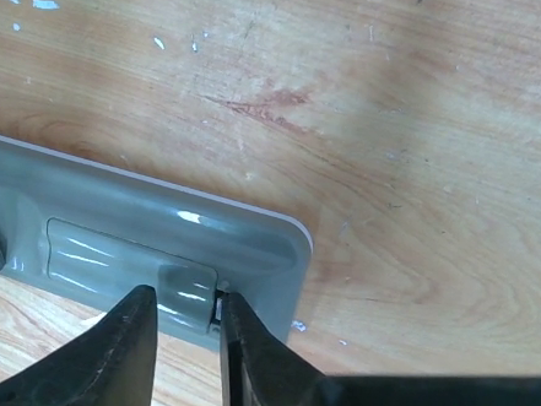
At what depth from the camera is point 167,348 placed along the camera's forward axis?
0.191 meters

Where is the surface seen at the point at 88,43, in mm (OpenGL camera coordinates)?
(-54, 47, -153)

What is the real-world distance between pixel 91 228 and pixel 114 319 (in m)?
0.052

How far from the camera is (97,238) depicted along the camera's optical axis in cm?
15.4

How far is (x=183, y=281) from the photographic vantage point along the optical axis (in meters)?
0.151

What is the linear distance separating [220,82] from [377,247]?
0.064 metres

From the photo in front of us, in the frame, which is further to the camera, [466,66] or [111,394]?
[466,66]

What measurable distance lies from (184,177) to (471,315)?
3.66 inches

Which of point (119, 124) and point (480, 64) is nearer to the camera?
point (480, 64)

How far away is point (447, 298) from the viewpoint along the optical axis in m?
0.155

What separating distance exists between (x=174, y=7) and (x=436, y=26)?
67 mm

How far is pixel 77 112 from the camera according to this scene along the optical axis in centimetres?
16.3

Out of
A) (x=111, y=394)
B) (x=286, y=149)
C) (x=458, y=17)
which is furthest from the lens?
(x=286, y=149)

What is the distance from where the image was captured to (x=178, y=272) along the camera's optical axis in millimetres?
151

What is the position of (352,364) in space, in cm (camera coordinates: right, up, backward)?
(2.6, -5.3, -17.2)

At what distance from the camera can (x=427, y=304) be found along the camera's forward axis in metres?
0.158

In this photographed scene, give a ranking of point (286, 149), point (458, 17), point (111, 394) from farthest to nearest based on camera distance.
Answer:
point (286, 149), point (458, 17), point (111, 394)

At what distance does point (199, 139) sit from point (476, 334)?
0.098 m

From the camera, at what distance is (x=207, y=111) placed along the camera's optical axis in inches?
5.98

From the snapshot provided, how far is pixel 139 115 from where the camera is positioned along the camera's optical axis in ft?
0.518

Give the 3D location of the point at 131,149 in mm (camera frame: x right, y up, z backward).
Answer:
(-44, 17, -163)

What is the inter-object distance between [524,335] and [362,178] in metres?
0.063

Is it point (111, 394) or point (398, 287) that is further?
point (398, 287)
